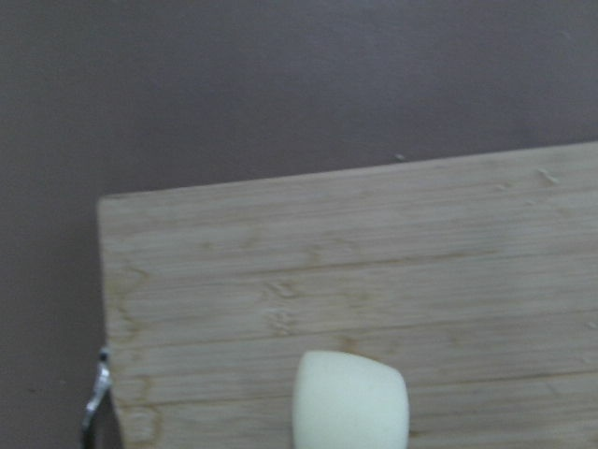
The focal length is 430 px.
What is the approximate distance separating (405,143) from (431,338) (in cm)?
8.5

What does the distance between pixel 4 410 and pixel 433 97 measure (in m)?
0.241

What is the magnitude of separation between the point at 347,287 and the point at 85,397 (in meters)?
0.127

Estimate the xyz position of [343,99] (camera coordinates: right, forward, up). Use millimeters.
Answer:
(20, 200, 57)

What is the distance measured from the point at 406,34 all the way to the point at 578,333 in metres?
0.146

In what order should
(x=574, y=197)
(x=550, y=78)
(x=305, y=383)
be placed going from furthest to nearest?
(x=550, y=78) → (x=574, y=197) → (x=305, y=383)

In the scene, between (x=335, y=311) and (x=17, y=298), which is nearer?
(x=335, y=311)

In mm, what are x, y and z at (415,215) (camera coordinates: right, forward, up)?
(46, 173, 3)

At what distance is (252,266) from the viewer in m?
0.175

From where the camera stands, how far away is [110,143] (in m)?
0.206

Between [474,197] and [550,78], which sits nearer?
[474,197]

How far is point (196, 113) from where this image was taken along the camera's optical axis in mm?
205

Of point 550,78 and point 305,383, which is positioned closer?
point 305,383

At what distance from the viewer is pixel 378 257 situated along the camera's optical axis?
17.2 centimetres

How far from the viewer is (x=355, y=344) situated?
16.9 centimetres

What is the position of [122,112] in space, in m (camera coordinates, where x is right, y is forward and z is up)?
(-0.085, 0.208, 0.053)

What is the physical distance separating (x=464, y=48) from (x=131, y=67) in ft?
0.519

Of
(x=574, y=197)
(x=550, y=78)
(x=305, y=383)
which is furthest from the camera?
(x=550, y=78)

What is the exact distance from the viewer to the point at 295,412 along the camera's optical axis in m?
0.131

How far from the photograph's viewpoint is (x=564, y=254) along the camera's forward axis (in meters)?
0.167

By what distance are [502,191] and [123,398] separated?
0.172 m

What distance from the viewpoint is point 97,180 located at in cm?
20.5

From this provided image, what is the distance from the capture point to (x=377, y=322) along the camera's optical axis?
0.556 feet
